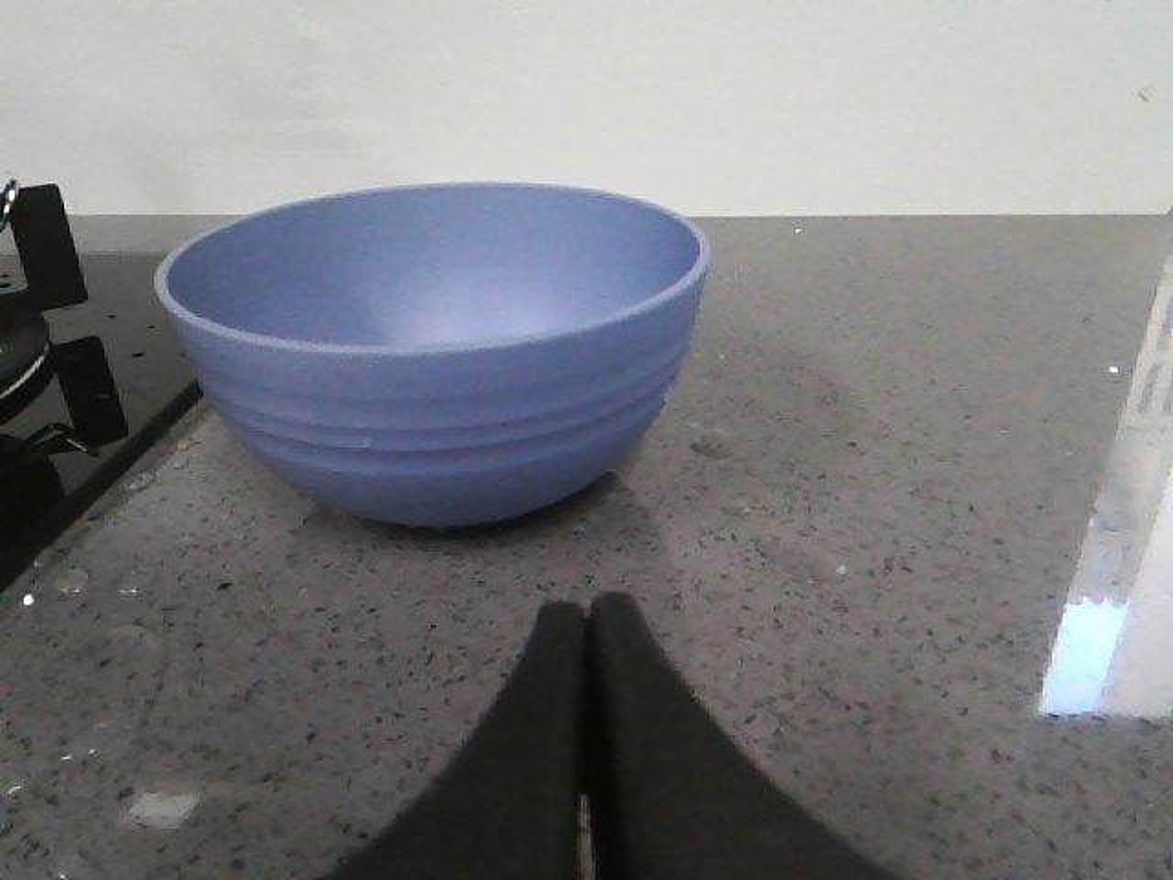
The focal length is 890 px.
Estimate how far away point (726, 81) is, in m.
0.52
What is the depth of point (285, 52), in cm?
52.4
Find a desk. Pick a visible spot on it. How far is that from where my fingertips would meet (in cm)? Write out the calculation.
Where the fingertips would meet: pixel (598, 664), depth ≈ 11.7 cm
Desk: pixel (880, 532), depth ≈ 25.5 cm
Ahead = object depth - fingertip depth = 25.5 - 11.7 = 13.8 cm
Right of the fingertips ≈ 8.1 cm
Down from the fingertips ≈ 0.0 cm
Total distance = sqrt(ahead^2 + right^2 + down^2) = sqrt(13.8^2 + 8.1^2 + 0.0^2) = 16.0 cm
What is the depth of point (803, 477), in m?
0.28
